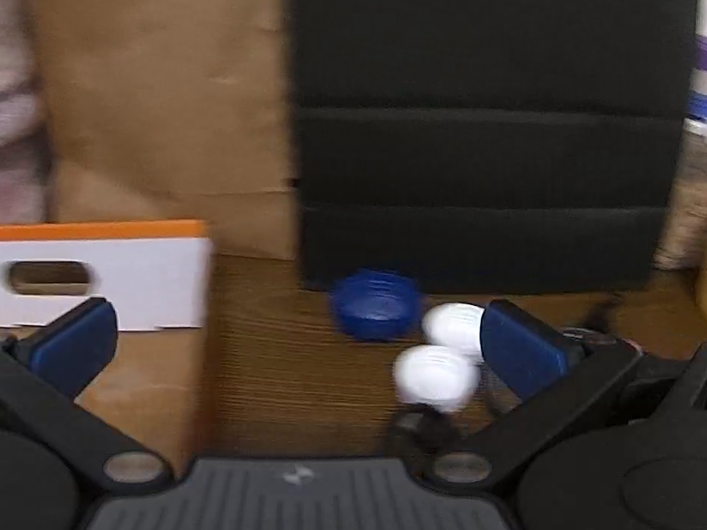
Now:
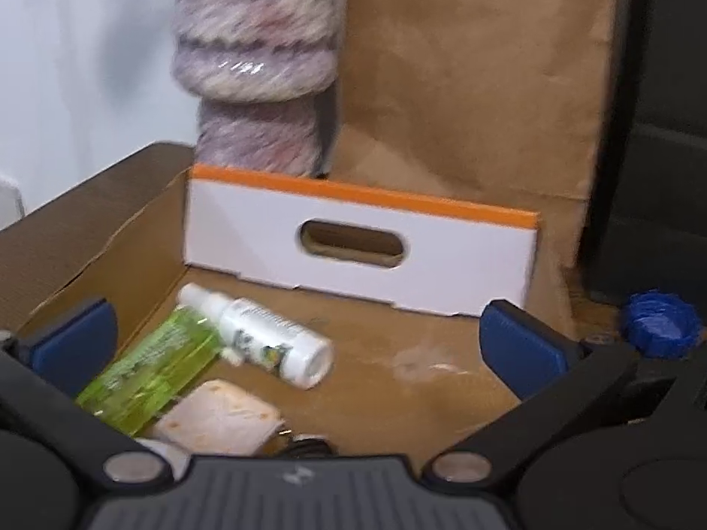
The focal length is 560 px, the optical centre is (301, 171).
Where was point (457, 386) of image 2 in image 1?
[152, 401]
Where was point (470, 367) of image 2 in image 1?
[166, 379]
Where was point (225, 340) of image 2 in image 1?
out of view
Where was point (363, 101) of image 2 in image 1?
[68, 134]
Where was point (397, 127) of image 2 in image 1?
[99, 154]
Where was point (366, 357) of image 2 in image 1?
hidden
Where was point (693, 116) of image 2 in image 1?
[360, 88]
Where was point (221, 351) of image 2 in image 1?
out of view
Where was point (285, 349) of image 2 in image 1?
out of view
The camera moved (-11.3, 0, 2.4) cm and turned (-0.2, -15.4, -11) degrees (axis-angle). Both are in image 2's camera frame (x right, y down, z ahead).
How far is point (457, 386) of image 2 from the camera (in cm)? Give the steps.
Match in image 1: (152, 401)
Lens distortion: too large to triangulate
Depth by eye: about 28.2 cm
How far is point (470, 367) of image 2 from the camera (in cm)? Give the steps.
Match in image 1: (166, 379)
Lens distortion: too large to triangulate
Depth by eye: about 29.5 cm
